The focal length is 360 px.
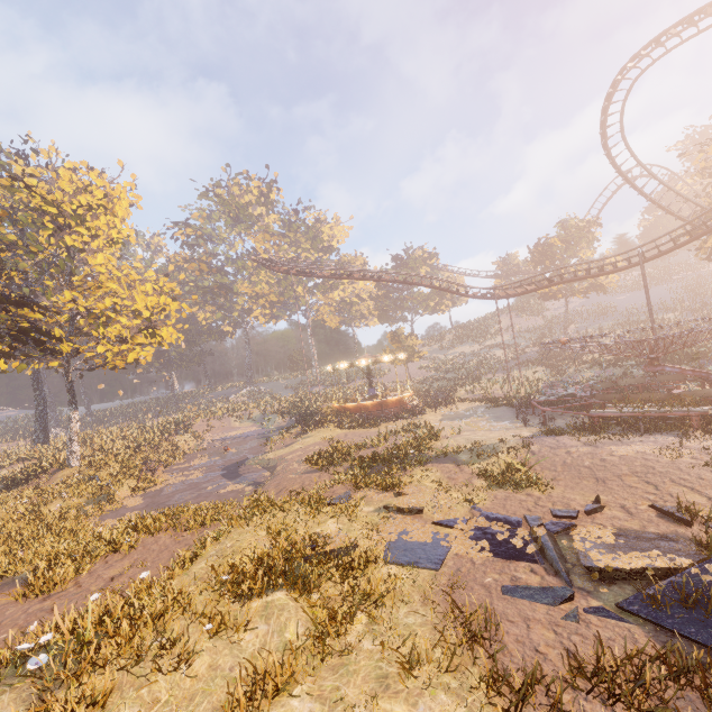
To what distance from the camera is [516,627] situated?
5.81 m

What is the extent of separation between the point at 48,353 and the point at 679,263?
10494 cm

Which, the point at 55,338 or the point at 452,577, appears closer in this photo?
the point at 452,577

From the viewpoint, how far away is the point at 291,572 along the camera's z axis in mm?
7983

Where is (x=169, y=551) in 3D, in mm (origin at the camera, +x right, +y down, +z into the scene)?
(-5463, 5731, 10480)

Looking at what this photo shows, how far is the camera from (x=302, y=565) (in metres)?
7.85

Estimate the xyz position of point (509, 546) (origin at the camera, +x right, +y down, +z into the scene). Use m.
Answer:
(3.43, 4.27, 8.03)

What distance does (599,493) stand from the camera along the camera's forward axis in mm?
10111

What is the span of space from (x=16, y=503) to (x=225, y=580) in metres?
18.2

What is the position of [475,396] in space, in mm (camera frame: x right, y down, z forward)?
(11130, 3830, 33424)

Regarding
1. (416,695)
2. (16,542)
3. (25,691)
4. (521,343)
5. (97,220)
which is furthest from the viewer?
(521,343)

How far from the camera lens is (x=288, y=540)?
8.55 metres

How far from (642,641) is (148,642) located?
25.4ft

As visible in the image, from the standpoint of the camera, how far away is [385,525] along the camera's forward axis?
9967 mm

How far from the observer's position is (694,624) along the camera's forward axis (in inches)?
203

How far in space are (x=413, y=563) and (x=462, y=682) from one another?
10.0 feet

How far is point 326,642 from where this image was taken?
5.97 m

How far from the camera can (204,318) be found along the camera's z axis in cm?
7841

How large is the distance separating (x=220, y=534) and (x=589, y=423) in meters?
14.6

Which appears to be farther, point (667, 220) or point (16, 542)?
point (667, 220)

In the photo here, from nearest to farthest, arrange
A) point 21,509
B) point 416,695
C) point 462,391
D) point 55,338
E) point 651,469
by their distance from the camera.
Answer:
point 416,695
point 651,469
point 21,509
point 55,338
point 462,391

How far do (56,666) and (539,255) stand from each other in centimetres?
5595

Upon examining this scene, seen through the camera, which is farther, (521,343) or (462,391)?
(521,343)
